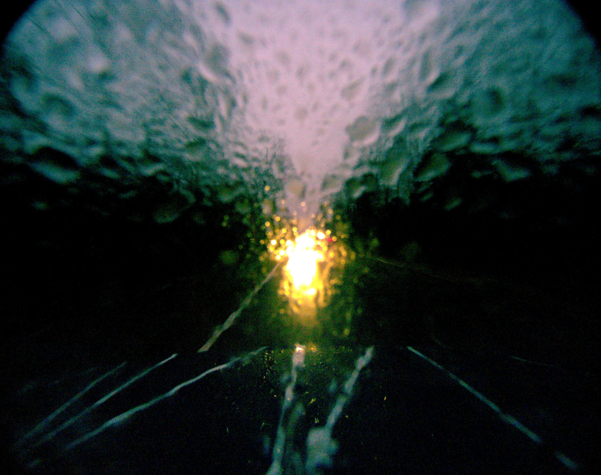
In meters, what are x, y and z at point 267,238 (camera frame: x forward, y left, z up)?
(66.42, 10.87, 0.39)

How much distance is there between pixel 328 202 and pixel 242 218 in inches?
1181

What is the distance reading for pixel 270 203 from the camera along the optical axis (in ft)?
114

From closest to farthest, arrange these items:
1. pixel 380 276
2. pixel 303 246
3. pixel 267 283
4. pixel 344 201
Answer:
pixel 267 283 < pixel 380 276 < pixel 303 246 < pixel 344 201

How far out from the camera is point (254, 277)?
30.4ft

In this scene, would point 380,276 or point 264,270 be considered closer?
point 380,276

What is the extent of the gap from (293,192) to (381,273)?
35.5 meters

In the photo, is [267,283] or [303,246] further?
[303,246]

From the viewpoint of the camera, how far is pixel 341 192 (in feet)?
195

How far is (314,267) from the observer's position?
11.9 metres

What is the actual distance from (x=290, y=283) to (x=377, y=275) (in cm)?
401

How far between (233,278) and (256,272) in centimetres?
160

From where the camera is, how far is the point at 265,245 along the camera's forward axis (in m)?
51.0

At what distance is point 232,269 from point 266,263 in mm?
2793

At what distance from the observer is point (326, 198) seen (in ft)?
180

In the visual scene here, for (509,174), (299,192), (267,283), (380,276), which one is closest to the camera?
(267,283)

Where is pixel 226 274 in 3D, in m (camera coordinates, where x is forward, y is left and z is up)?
(10.69, 3.81, -1.78)

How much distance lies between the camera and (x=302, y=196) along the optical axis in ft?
136

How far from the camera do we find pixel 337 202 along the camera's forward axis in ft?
235

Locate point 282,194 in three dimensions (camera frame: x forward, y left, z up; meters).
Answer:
(68.33, 6.12, 14.69)

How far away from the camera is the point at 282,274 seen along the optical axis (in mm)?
9832

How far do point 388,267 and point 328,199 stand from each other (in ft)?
146

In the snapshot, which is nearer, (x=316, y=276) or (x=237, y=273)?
(x=316, y=276)
